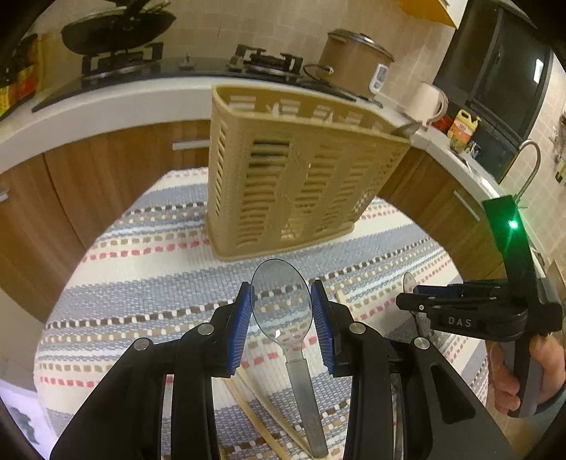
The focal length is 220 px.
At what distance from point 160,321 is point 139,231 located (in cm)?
10.0

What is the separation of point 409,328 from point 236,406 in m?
0.20

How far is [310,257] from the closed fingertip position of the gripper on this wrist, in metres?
0.11

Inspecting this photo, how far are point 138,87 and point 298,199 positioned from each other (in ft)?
0.89

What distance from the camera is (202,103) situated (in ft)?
0.79

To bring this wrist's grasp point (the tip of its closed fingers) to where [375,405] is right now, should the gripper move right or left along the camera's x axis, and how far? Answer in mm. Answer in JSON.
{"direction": "right", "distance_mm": 25}

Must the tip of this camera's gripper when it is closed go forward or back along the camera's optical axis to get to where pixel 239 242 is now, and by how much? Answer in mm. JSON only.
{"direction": "forward", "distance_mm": 62}

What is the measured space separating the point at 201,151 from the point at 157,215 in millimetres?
152

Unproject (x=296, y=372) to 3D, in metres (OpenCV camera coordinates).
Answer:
(0.008, 0.079, 0.107)

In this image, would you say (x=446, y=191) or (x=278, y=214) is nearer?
(x=278, y=214)

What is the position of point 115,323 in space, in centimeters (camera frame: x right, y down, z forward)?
(-14.2, 7.6, 13.2)

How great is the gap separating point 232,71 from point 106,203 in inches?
13.10

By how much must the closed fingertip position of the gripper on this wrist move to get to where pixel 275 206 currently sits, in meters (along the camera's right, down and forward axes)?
(-0.005, -0.057, 0.037)

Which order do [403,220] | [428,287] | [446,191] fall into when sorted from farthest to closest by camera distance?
[446,191], [403,220], [428,287]

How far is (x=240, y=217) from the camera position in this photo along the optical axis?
0.17 meters

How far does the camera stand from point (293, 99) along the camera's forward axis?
0.543 ft

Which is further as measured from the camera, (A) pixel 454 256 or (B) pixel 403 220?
(A) pixel 454 256

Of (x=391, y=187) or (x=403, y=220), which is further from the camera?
(x=391, y=187)

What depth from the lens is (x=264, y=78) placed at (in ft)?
1.08

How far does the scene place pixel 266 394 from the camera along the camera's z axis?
13.6 centimetres

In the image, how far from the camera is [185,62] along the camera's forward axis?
0.26 m

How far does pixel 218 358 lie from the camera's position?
6.4 cm

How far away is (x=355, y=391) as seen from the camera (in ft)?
0.16

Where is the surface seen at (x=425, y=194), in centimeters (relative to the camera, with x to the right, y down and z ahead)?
(54.8, -15.4, 69.2)

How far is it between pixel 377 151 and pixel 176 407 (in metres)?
0.20

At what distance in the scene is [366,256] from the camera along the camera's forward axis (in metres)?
0.26

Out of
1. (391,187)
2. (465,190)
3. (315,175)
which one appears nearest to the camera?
(315,175)
